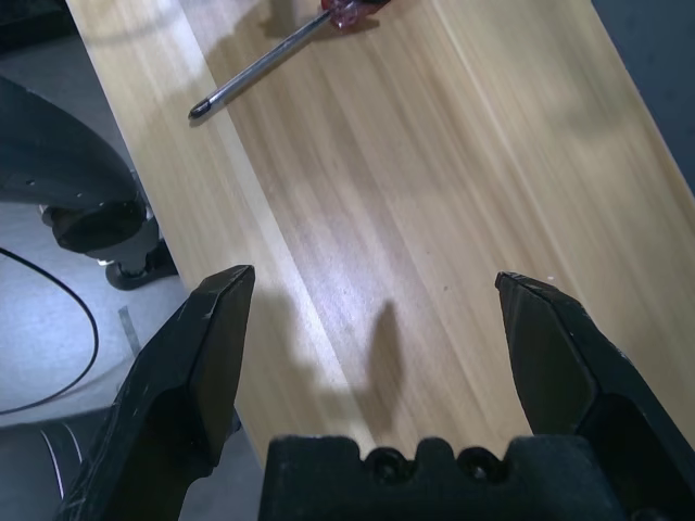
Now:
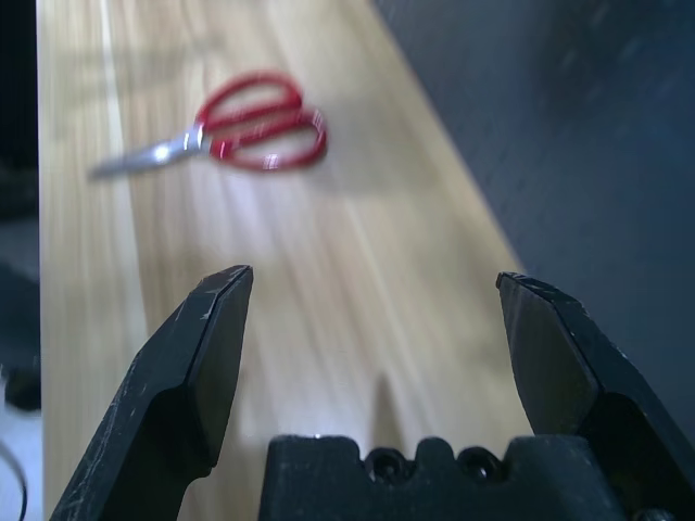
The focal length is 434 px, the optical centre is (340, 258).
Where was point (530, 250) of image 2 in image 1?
[614, 0]
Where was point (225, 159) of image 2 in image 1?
out of view
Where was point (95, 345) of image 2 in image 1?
[183, 145]
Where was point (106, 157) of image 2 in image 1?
out of view
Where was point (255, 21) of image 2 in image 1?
out of view
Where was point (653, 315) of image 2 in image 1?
out of view
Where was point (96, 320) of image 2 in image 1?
[175, 120]
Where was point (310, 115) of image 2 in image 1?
out of view
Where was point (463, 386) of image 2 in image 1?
[549, 149]
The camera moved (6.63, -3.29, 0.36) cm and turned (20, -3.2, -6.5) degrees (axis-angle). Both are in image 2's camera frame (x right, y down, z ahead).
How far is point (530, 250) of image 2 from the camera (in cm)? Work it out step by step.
Same point in image 1: (614, 0)
Lens distortion: small
With the camera's turn undone = (614, 0) rotated by (-20, 3.2, 6.5) degrees = (631, 200)
Disparity in x = 631 − 530 = 101 px
Pixels from centre = 631 − 340 = 291 px
Depth = (focal length × move right − pixels from centre × move ahead) ÷ disparity = (434 × 6.63 − 291 × 0.36) ÷ 101 = (2877.42 − 104.76) ÷ 101 = 2772.66 ÷ 101 = 27.5 cm
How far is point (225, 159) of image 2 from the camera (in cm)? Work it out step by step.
Same point in image 1: out of view, so can't triangulate
Depth ≈ 30.4 cm
